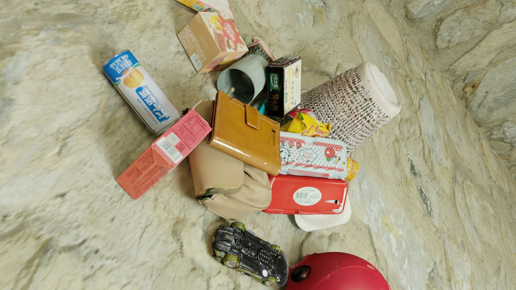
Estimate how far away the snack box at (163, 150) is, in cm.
53.5
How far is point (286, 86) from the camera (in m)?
0.773
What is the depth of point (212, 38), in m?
0.716
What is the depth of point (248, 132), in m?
0.577
